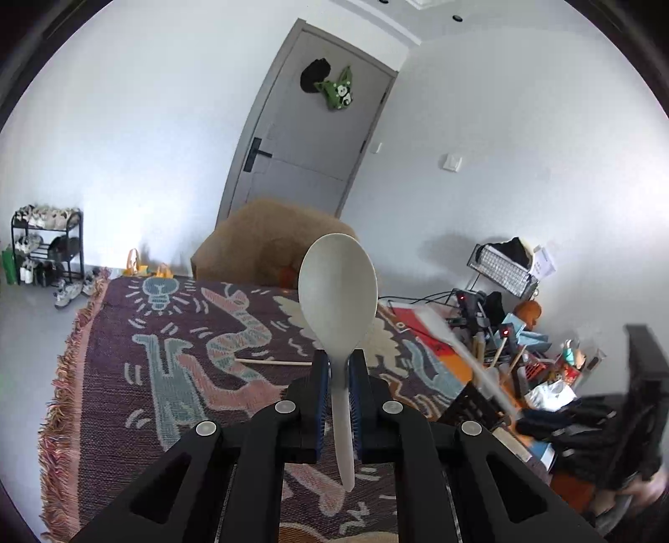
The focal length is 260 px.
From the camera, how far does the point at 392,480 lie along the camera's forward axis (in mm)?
250

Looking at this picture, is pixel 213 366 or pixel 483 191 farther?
pixel 483 191

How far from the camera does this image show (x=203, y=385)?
28.3 cm

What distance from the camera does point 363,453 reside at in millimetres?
63

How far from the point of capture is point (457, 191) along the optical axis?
1.05m

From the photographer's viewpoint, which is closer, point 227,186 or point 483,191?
point 483,191

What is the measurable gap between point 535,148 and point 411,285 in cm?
91.0

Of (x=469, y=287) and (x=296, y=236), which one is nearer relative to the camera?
(x=296, y=236)

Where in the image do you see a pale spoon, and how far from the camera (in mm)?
[336,292], 115 mm

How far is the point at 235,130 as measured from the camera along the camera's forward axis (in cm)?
124.3

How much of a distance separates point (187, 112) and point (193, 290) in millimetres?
1322

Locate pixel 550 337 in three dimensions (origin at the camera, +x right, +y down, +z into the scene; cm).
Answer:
(74.4, 16.5, 65.8)

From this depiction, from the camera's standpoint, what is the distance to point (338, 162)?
1.66 meters

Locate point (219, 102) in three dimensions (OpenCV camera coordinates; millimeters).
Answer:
(-686, -1098, 1093)

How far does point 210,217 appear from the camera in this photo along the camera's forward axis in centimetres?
147.2

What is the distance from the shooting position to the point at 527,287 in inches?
26.59

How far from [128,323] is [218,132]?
139.3 cm

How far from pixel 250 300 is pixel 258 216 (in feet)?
1.11
